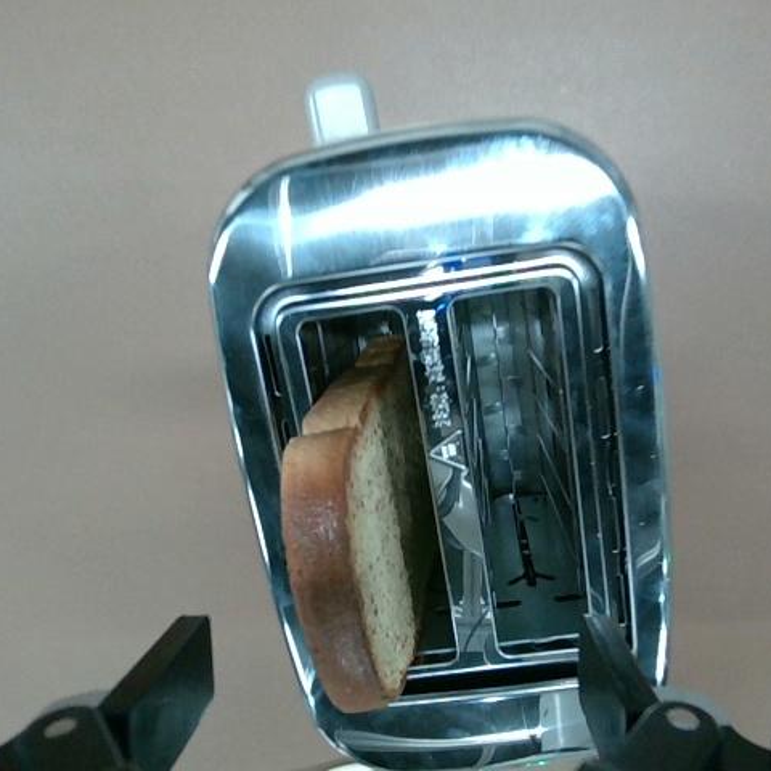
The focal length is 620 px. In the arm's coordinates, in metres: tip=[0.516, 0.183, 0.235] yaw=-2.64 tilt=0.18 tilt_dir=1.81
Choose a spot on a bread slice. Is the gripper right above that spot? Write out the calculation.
Bread slice: at (358, 521)
Where the gripper would land: (426, 464)
Offset right in the image: about -0.015 m
Offset up in the image: about 0.015 m, ignoring height (the point only appears below the landing spot because of the viewpoint)
Image right, in the arm's axes = (cos(yaw), sin(yaw)) = (cos(-2.64), sin(-2.64)) = (-0.877, -0.481)
Image up, in the arm's axes = (-sin(yaw), cos(yaw)) = (0.481, -0.877)
Move = offset right * image right + offset up * image up = -0.015 * (-0.877, -0.481) + 0.015 * (0.481, -0.877) = (0.020, -0.006) m
Goal = tip + move = (0.516, 0.183) + (0.020, -0.006) = (0.536, 0.177) m
Distance to move = sqrt(0.020^2 + (-0.006)^2) = 0.021 m
Lined up (within 0.02 m)? 0.021 >= 0.02, so no
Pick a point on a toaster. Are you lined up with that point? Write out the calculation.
Toaster: at (481, 241)
Where the gripper would land: (426, 464)
Offset right in the image: about 0.023 m
Offset up in the image: about 0.097 m
Image right, in the arm's axes = (cos(yaw), sin(yaw)) = (cos(-2.64), sin(-2.64)) = (-0.877, -0.481)
Image up, in the arm's axes = (-sin(yaw), cos(yaw)) = (0.481, -0.877)
Move = offset right * image right + offset up * image up = 0.023 * (-0.877, -0.481) + 0.097 * (0.481, -0.877) = (0.026, -0.096) m
Goal = tip + move = (0.516, 0.183) + (0.026, -0.096) = (0.542, 0.087) m
Distance to move = sqrt(0.026^2 + (-0.096)^2) = 0.099 m
Lined up (within 0.02 m)? 0.099 >= 0.02, so no
